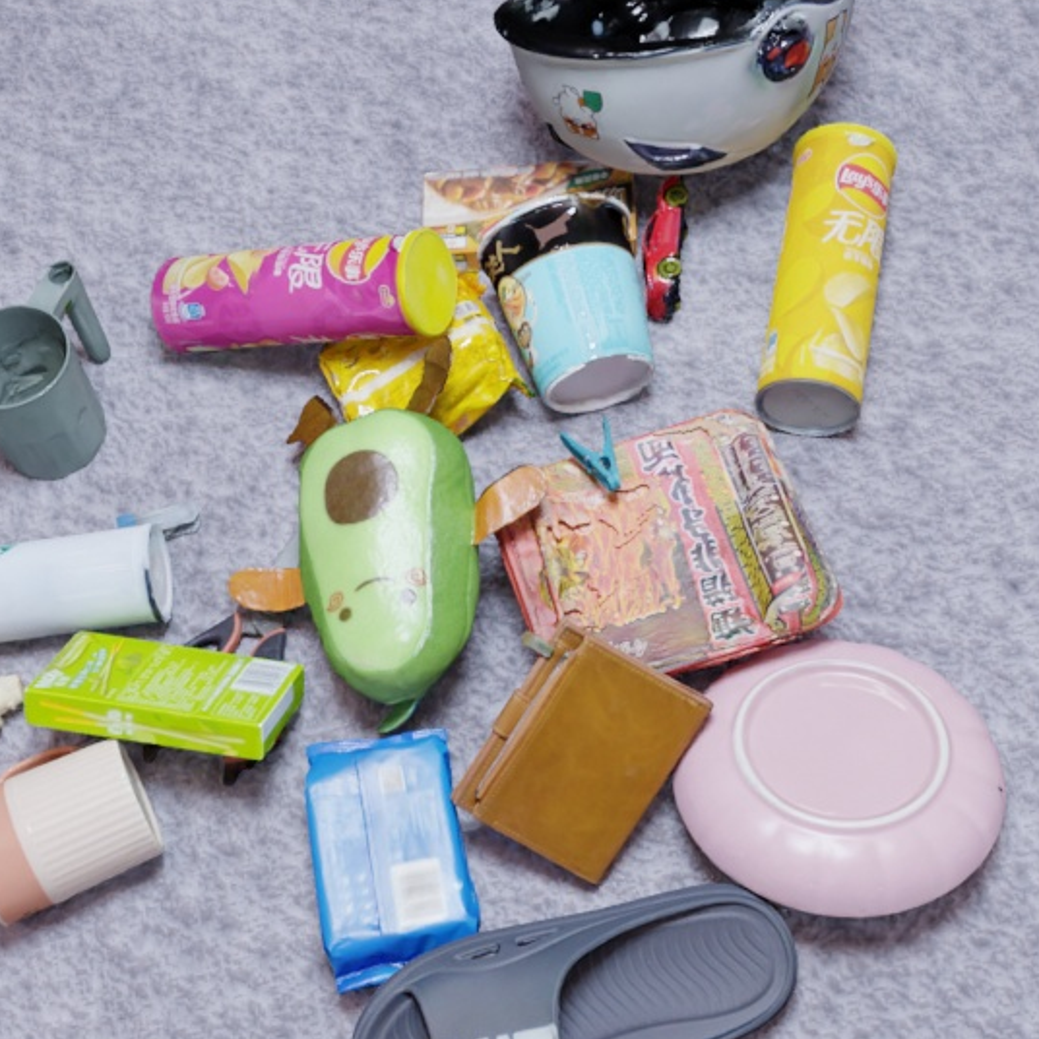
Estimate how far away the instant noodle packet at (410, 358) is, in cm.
122.0
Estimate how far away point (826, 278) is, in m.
1.169
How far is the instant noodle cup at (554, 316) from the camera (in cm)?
120.6
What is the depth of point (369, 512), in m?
1.082
